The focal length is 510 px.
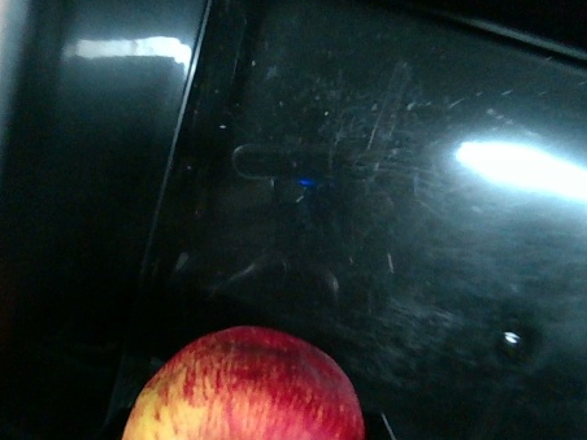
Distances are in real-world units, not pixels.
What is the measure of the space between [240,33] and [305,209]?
6.8 cm

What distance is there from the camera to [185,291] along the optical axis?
19.9cm

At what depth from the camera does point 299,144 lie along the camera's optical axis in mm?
191

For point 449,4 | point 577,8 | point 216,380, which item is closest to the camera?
point 216,380

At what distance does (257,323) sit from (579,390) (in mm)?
129

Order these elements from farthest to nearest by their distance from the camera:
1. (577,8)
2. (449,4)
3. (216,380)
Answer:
1. (449,4)
2. (577,8)
3. (216,380)

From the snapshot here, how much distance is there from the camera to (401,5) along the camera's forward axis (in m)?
0.185

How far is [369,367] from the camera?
19.8cm

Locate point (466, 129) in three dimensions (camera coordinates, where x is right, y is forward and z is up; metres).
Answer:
(0.063, 0.187, 0.033)

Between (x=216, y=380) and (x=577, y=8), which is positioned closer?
(x=216, y=380)

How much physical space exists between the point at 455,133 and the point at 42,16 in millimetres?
137

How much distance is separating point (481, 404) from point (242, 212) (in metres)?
0.122

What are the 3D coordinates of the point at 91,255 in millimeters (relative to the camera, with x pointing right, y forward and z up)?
(-67, 164, -12)

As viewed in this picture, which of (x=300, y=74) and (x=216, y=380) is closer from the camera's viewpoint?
(x=216, y=380)

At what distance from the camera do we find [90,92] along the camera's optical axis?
140 mm

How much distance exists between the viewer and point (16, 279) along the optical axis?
0.431 ft

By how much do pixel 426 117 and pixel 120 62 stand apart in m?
0.107

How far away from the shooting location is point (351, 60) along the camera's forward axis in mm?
187

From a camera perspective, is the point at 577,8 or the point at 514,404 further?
the point at 514,404

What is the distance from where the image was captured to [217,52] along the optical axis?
18.9 cm

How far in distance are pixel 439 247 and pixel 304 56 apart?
0.087 m

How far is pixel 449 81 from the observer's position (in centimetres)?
18.7

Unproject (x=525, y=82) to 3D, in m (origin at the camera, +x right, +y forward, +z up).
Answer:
(0.083, 0.185, 0.049)
